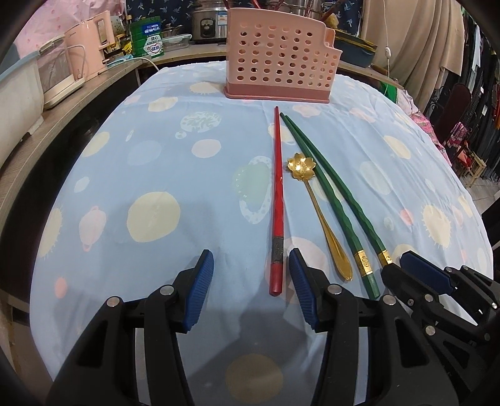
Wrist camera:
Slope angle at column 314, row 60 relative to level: 88°
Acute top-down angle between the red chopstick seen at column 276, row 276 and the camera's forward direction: 0°
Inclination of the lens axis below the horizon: 55°
